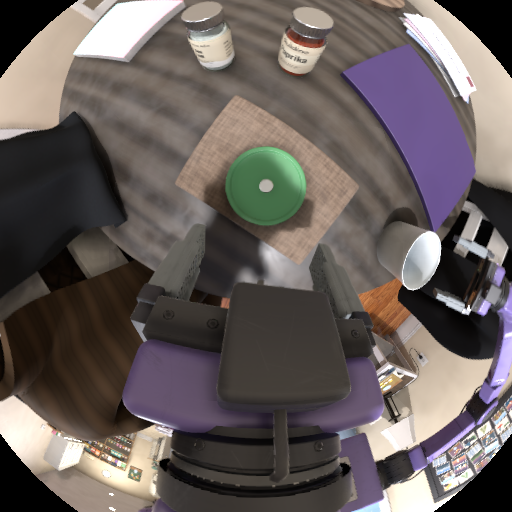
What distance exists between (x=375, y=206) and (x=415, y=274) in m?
0.13

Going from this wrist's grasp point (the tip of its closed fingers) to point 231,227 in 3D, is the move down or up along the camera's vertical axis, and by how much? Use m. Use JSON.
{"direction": "up", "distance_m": 0.030}

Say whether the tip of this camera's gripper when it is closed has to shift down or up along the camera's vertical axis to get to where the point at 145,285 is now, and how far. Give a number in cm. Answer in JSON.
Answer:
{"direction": "down", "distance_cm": 2.2}

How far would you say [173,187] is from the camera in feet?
0.72

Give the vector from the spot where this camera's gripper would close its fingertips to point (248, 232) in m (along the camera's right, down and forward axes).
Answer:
(-0.014, -0.024, 0.088)

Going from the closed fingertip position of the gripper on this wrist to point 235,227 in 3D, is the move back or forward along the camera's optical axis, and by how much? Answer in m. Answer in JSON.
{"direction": "forward", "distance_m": 0.085}

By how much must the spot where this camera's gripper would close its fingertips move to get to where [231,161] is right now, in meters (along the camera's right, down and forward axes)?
(-0.033, -0.104, 0.043)

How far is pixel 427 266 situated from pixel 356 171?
18.8 centimetres

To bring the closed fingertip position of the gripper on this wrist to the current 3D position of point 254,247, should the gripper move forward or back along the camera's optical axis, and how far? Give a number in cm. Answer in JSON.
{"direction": "forward", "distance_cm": 9.6}

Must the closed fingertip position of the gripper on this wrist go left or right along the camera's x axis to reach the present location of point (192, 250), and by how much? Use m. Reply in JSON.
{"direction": "left", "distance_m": 0.045}

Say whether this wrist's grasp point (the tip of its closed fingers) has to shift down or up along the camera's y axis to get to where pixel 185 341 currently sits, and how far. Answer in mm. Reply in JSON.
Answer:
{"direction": "down", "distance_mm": 37}

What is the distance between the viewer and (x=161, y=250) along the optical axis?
0.25m

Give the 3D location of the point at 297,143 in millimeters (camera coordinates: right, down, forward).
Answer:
(49, -134, 192)

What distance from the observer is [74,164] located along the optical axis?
14.2 cm

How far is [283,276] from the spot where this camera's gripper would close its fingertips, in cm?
12.4

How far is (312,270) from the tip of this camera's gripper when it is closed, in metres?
0.05

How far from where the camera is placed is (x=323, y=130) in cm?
19.4

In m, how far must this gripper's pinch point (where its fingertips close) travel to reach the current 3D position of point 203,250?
0.05

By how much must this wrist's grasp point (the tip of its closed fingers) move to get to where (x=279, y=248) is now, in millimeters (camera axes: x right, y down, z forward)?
(26, -2, 84)

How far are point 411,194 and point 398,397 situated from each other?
1742mm
